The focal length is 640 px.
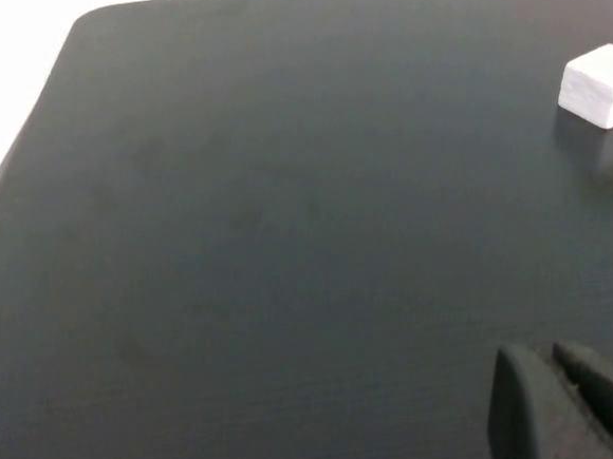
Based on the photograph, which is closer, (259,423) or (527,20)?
(259,423)

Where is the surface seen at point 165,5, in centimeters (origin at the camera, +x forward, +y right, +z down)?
(55.3, -12.1, -19.3)

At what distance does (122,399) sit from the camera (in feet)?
0.80

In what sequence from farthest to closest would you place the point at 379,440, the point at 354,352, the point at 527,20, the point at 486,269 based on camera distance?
the point at 527,20 > the point at 486,269 > the point at 354,352 > the point at 379,440

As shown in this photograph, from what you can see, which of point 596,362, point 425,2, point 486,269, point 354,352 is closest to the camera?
point 596,362

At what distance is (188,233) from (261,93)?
14.2 centimetres

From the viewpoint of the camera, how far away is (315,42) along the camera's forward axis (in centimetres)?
47.1

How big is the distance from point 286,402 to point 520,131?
212 millimetres

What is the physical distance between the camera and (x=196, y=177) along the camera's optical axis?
0.35 metres

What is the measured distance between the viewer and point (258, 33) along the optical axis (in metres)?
0.49

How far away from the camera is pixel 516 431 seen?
0.10 meters

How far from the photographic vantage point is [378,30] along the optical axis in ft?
1.57

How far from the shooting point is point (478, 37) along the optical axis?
45.3 centimetres

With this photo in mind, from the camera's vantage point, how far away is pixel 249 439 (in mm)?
225

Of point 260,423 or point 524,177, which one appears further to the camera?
point 524,177

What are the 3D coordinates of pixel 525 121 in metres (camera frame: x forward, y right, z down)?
(0.366, 0.124, -0.061)

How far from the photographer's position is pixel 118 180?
35.4 cm

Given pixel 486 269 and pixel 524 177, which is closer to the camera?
pixel 486 269

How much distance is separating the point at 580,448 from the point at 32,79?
594mm

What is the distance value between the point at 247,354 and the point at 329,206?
0.320 feet

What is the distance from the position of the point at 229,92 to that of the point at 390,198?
6.16 inches

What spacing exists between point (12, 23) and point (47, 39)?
1.19 inches

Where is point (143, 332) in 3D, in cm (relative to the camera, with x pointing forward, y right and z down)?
(26.7, -6.8, 4.3)
